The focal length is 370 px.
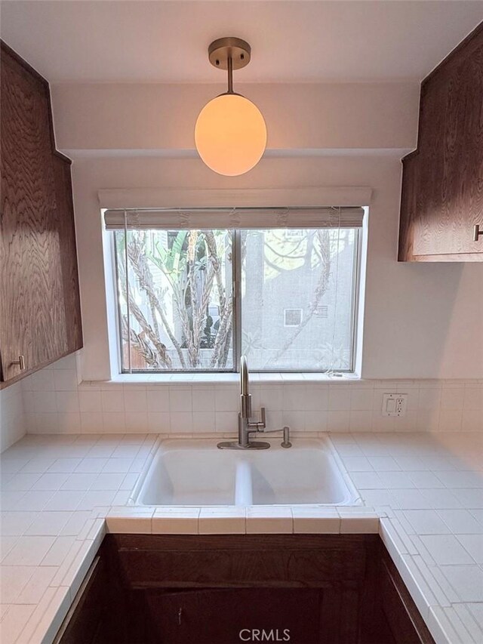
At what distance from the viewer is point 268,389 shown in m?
1.62

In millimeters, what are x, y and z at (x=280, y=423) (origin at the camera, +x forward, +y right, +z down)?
(1640, 172, 449)

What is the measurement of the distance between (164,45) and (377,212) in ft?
3.21

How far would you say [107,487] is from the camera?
124cm

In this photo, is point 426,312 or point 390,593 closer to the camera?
point 390,593

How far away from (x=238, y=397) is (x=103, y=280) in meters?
0.77

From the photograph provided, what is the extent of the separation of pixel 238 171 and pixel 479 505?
1.25 metres

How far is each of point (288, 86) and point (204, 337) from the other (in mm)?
1062

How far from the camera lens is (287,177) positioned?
4.92 feet

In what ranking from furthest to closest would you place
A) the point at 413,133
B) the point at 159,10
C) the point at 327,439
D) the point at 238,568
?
the point at 327,439, the point at 413,133, the point at 238,568, the point at 159,10

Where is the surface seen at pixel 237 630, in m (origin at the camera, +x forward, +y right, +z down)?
(1.14, -0.01, 0.95)

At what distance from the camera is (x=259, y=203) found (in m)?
1.51

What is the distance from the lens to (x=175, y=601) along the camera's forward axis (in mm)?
1128

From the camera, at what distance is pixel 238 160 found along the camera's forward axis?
1.08m

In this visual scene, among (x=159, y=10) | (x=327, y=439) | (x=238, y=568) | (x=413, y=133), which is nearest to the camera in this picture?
(x=159, y=10)

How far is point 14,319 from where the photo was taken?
3.61 feet

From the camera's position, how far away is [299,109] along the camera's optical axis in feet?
4.39

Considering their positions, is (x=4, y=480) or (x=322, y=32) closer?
(x=322, y=32)

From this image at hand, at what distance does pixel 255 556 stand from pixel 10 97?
5.10 feet

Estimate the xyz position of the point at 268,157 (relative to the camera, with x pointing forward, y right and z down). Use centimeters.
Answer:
(148, 11, -66)

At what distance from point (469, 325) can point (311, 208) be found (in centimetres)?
85

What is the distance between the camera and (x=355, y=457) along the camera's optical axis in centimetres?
142

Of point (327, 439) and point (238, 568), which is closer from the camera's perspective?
point (238, 568)
